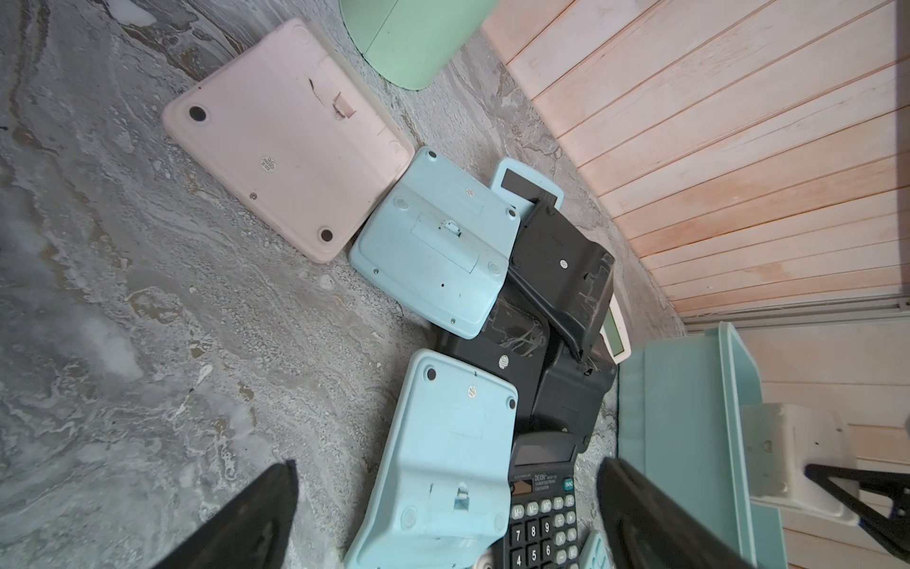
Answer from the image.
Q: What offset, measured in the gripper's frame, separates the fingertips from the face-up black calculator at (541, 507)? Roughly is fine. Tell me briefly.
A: Move the gripper 9 cm to the right, 21 cm down and 12 cm forward.
